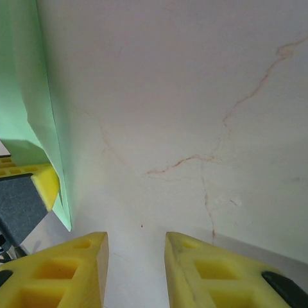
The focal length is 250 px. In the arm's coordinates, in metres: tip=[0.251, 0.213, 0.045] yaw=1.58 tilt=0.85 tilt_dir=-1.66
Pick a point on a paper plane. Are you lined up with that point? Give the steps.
Paper plane: pixel (0, 77)
Spot straight below the gripper: (195, 208)
Error right in the image ≈ -0.148 m
Error up in the image ≈ 0.049 m
Image right, in the arm's axes = (cos(yaw), sin(yaw)) = (cos(1.58), sin(1.58)) = (-0.009, 1.000)
Image up, in the arm's axes = (-sin(yaw), cos(yaw)) = (-1.000, -0.009)
Move = error right × image right + error up × image up = -0.148 × (-0.009, 1.000) + 0.049 × (-1.000, -0.009) = (-0.048, -0.148) m
New position = tip + move = (0.251, 0.213) + (-0.048, -0.148) = (0.203, 0.065) m
Distance to move = √((-0.048)² + (-0.148)²) = 0.156 m
Lined up (within 0.02 m)? 0.156 ≥ 0.02, so no
